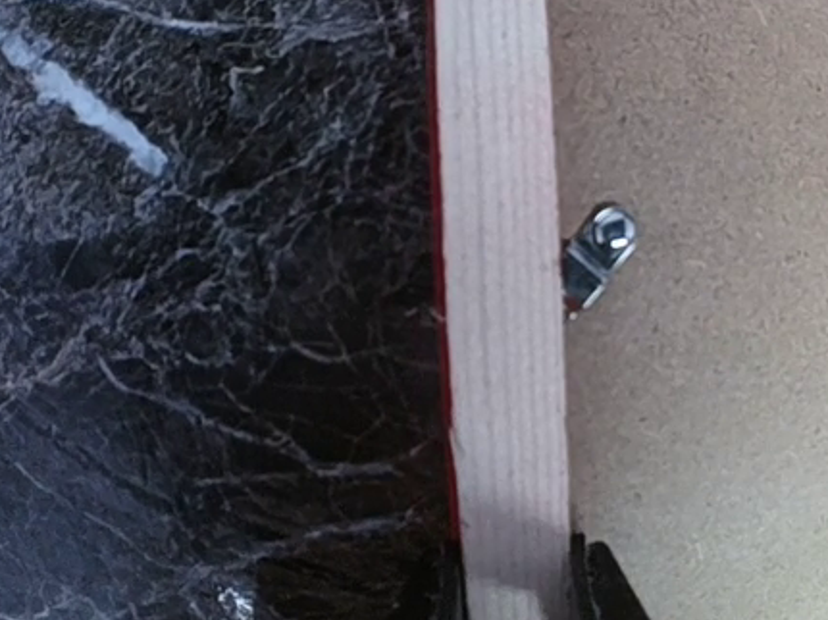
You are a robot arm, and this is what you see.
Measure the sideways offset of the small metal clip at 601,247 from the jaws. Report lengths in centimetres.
1.2 cm to the right.
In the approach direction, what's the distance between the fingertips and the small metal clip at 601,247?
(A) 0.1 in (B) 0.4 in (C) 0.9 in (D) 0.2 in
(C)
